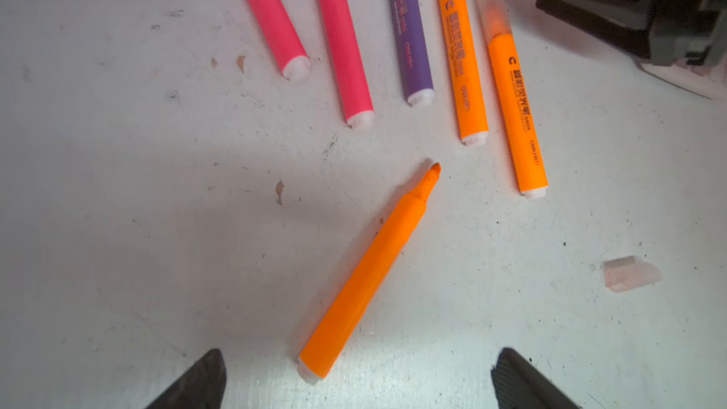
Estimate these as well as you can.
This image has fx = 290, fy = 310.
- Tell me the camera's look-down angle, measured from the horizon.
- 71 degrees
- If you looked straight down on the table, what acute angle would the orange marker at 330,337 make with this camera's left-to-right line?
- 53 degrees
